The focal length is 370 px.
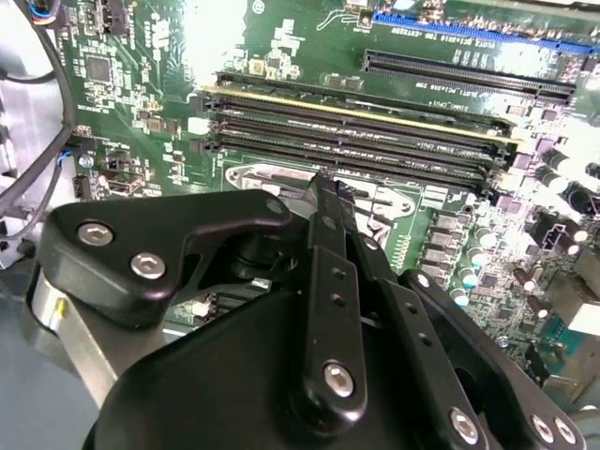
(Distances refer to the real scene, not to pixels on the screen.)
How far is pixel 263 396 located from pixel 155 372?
0.018 m

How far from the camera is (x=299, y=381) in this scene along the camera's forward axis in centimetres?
6.0

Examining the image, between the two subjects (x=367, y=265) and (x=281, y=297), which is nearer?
(x=281, y=297)

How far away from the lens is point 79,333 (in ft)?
0.225

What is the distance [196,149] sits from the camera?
181mm

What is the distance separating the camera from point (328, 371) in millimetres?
63

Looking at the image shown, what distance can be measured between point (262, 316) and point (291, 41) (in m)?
0.137

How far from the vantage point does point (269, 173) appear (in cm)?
19.8

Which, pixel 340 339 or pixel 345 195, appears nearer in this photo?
pixel 340 339

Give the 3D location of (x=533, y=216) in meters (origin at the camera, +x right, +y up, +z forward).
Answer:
(0.122, 0.004, 0.191)

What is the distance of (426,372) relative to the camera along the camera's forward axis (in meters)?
0.071

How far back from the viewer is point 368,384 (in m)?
0.073

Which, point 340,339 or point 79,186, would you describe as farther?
point 79,186

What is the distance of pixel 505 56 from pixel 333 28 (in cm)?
7.6

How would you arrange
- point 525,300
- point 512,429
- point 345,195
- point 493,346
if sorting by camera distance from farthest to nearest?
1. point 525,300
2. point 345,195
3. point 493,346
4. point 512,429

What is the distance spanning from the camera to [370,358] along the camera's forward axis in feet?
0.264

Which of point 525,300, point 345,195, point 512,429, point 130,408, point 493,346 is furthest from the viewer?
point 525,300

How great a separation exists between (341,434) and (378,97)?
5.94 inches

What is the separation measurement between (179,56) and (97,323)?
151mm

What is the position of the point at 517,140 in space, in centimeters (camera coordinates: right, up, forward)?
(8.8, 3.3, 14.8)

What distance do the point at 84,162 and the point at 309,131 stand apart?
0.132 meters

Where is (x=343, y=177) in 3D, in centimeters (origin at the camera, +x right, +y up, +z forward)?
(2.4, 2.4, 19.5)

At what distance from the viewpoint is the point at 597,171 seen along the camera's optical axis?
17.6 centimetres
